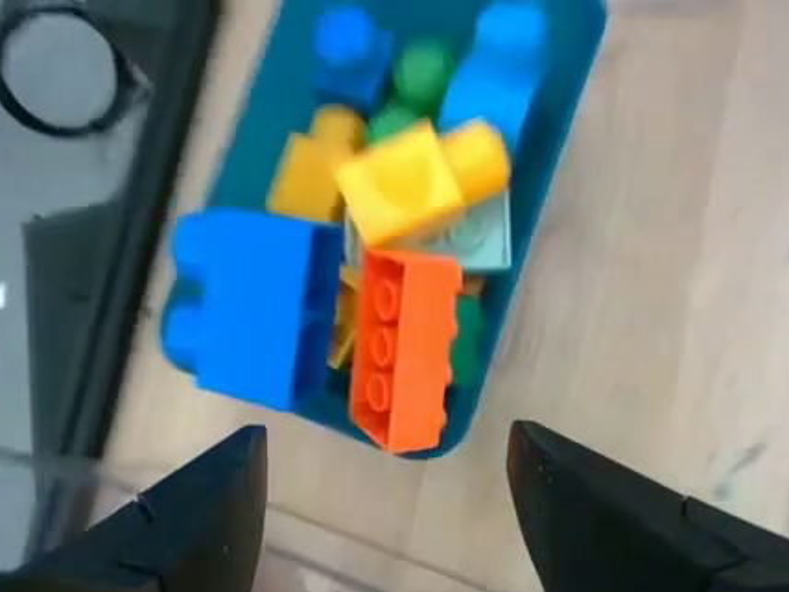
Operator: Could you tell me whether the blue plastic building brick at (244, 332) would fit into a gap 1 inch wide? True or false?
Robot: False
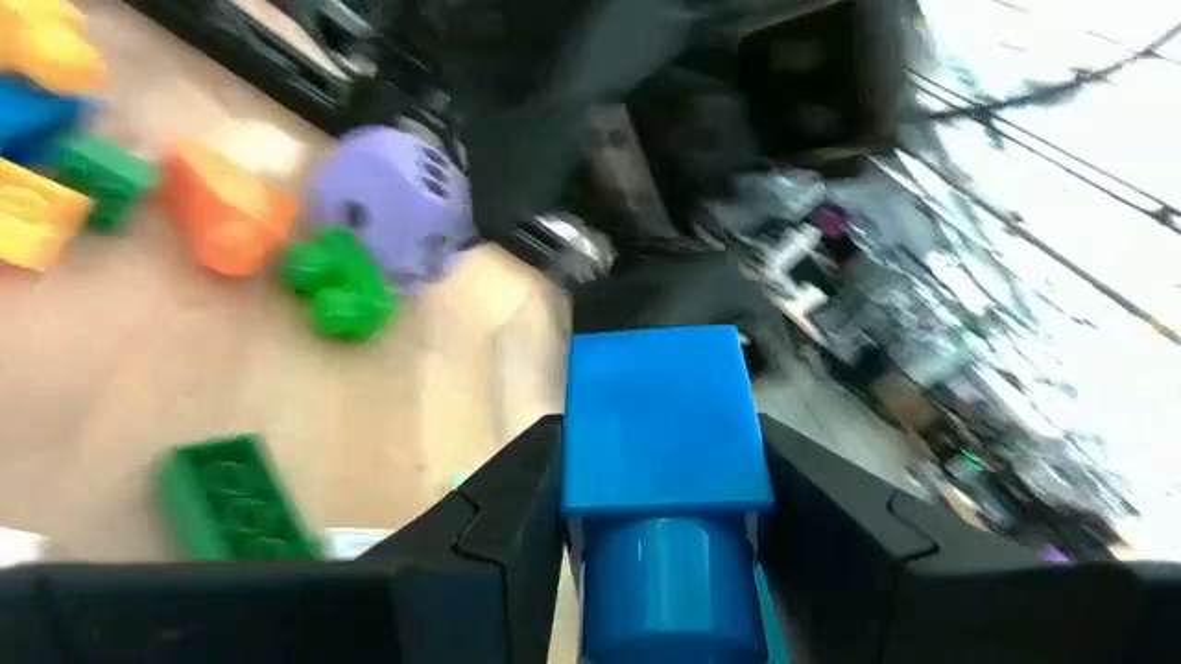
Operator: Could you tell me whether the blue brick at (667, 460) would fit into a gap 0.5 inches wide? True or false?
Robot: False
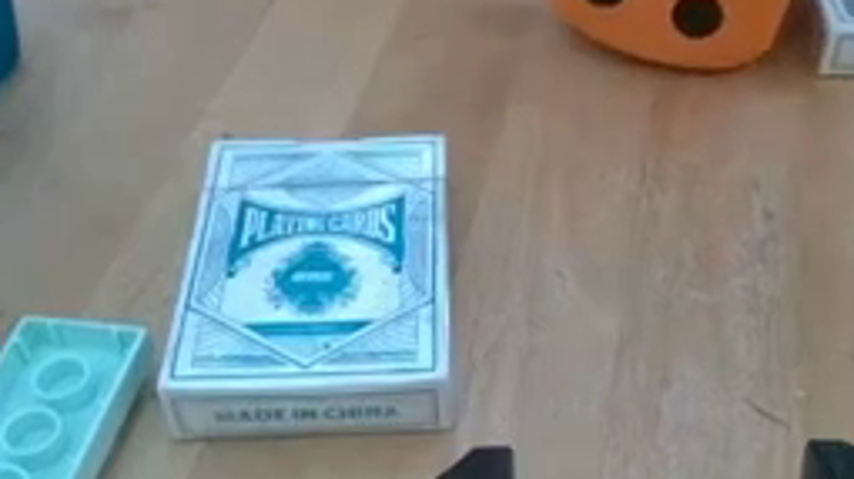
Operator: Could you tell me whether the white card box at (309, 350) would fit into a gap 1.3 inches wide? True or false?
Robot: False
